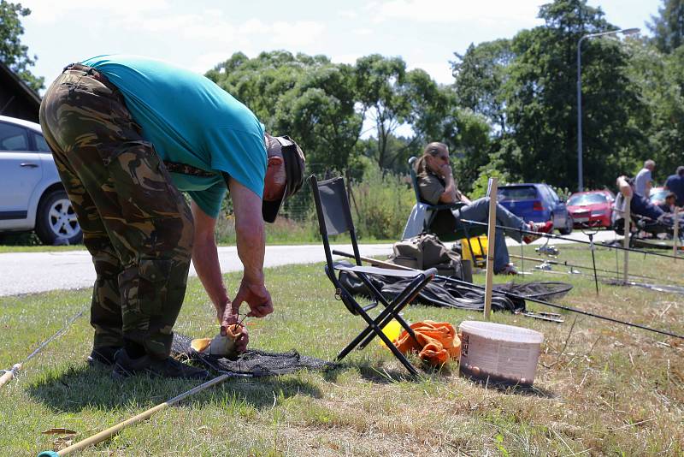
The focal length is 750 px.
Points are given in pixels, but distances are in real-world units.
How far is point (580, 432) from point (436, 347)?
1014 millimetres

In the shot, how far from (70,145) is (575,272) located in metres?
8.12

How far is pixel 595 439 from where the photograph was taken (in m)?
3.14

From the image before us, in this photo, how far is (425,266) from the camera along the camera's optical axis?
704cm

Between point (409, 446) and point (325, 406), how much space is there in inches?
18.6

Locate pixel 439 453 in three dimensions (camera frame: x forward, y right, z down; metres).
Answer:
(2.77, 0.36, 0.83)

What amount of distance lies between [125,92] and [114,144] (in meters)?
0.25

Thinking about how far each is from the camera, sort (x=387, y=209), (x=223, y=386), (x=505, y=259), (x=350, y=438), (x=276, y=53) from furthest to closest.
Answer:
(x=276, y=53) > (x=387, y=209) > (x=505, y=259) > (x=223, y=386) > (x=350, y=438)

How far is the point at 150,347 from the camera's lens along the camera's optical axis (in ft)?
10.8

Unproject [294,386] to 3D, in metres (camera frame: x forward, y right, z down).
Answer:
(3.44, -0.22, 0.73)

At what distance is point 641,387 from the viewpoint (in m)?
4.60

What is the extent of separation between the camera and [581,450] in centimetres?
301

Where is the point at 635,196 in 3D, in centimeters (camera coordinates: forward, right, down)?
(1438, 567, -62)

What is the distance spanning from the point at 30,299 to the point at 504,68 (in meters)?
50.5

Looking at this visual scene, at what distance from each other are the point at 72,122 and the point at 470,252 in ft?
17.7

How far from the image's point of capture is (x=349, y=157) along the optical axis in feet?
99.2

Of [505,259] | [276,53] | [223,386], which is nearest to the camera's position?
[223,386]

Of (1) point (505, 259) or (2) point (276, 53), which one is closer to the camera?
(1) point (505, 259)

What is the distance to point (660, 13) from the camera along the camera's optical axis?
73000 mm

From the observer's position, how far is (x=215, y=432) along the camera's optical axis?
2.69 m

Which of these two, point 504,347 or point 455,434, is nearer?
point 455,434

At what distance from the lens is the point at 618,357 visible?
5.06 metres
